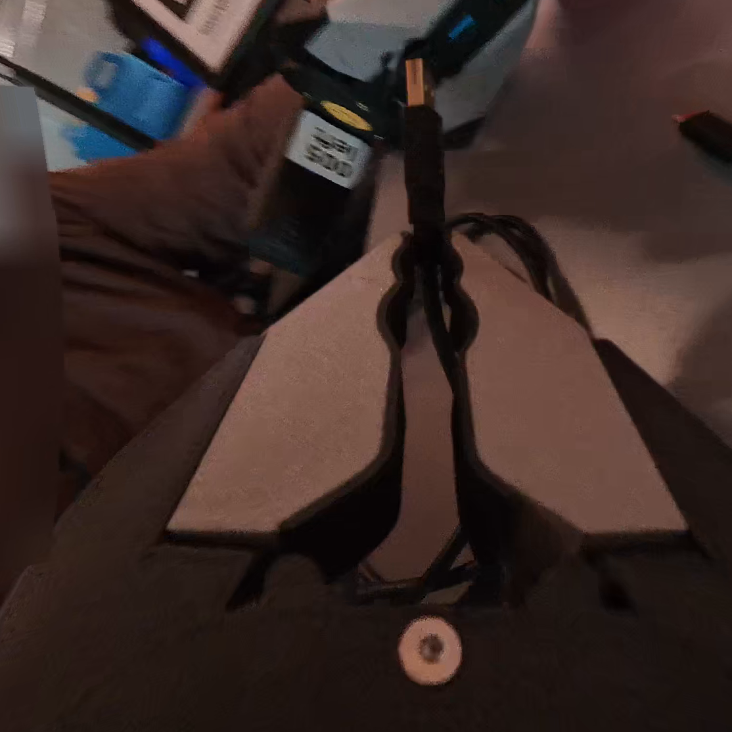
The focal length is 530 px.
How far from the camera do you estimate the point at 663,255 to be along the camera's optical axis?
156 millimetres

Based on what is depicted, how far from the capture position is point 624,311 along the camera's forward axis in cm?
16.2

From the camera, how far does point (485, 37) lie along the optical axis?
0.433 feet

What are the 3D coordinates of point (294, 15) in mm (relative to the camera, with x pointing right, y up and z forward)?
(-25, 126, 176)

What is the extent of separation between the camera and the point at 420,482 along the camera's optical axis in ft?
0.720

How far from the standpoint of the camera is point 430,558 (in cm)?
20.1

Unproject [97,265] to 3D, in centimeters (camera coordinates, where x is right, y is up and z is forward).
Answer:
(-21.0, 8.6, 44.1)

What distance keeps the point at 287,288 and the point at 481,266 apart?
33.5cm

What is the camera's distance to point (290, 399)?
0.283 ft

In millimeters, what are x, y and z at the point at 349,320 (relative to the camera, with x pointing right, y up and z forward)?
(-3, 10, 100)

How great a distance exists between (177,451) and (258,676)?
0.035m

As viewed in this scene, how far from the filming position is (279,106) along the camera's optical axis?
1.272 ft

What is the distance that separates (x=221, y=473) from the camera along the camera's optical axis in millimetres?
77

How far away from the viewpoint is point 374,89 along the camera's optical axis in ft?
0.690
